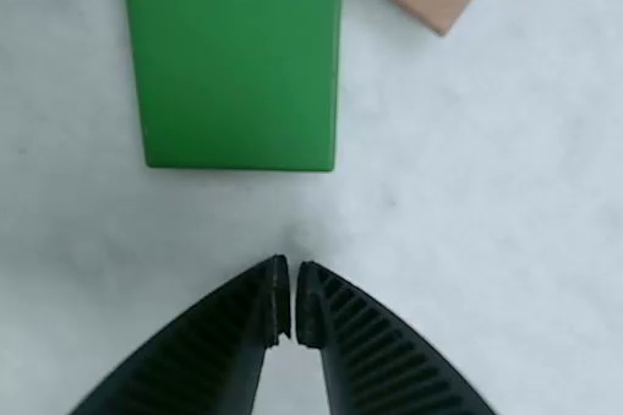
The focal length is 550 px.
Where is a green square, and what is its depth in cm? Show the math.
Pixel: (236, 41)
Endpoints: (134, 64), (336, 68)
Size in pixels = √((336 − 134)² + (68 − 64)²) = 202 px
Actual size ≈ 3.6 cm
Distance from the camera = focal length × actual size / size in pixels = 550 × 3.6 / 202 = 9.8 cm
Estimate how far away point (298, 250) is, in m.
0.120
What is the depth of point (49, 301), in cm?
12.6
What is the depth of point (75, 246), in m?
0.120
